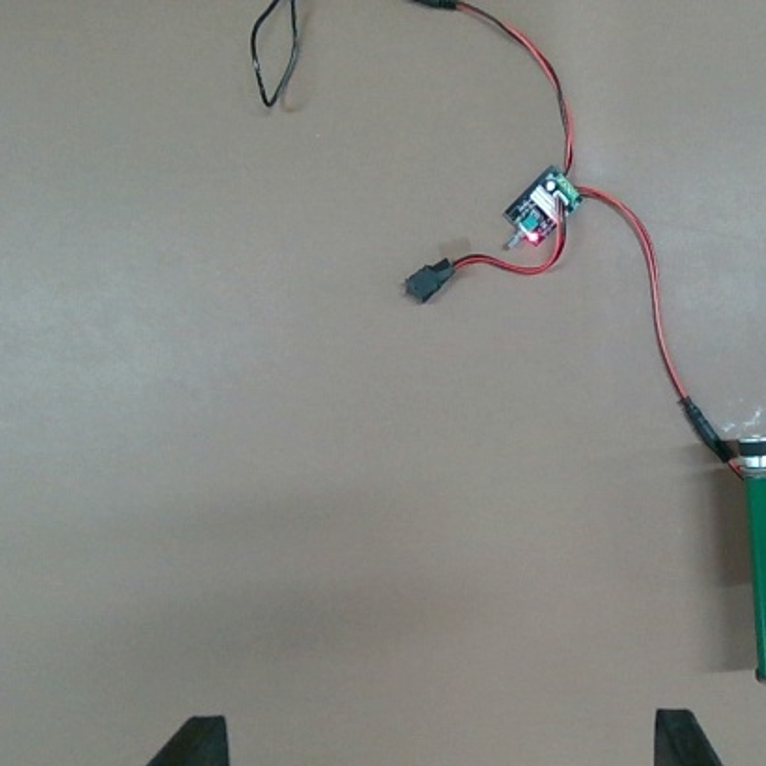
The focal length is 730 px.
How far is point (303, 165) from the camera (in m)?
0.551
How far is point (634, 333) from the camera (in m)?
0.557
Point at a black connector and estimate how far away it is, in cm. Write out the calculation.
Pixel: (430, 279)
Edge pixels: (411, 295), (447, 259)
Apparent size = √((447 - 411)² + (295 - 259)²) = 51 px
True size ≈ 3.8 cm
Depth = focal length · true size / apparent size = 730 · 3.8 / 51 = 54.4 cm
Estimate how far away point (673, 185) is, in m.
0.541
